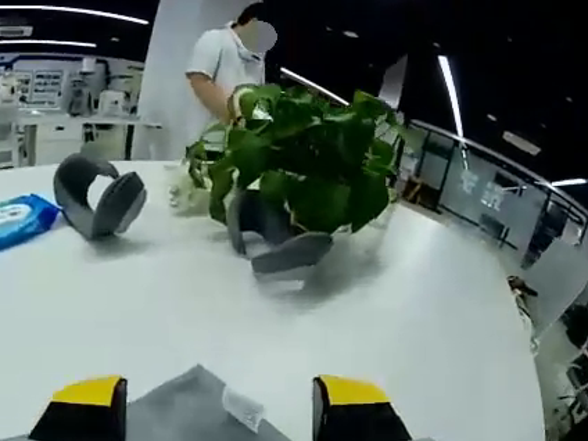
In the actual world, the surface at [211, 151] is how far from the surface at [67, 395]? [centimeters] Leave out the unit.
45.1
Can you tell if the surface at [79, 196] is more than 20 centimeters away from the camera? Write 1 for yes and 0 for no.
1
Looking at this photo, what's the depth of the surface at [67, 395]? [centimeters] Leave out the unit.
6.4
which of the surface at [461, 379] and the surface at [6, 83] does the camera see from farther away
surface at [6, 83]
